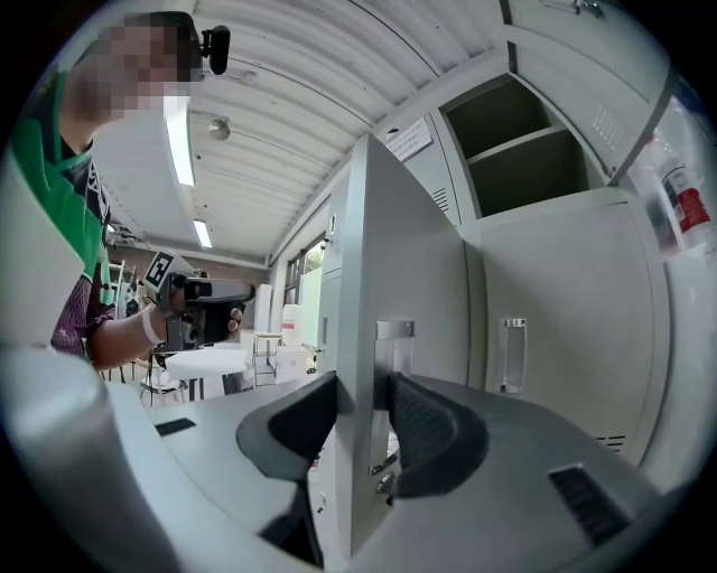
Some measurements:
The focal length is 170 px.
the spot at pixel <297, 238> depth estimate = 10 feet
range to the spot at pixel <225, 241> = 11 feet
estimated depth of the spot at pixel <296, 191> = 7 feet
the spot at pixel <299, 188> camera distance = 7 feet
the spot at pixel <294, 152> observed depth = 5 feet
the spot at pixel <371, 215> or the spot at pixel <245, 291> in front = the spot at pixel <371, 215>
Euclidean the spot at pixel <296, 191>–the spot at pixel <225, 241> = 9 feet
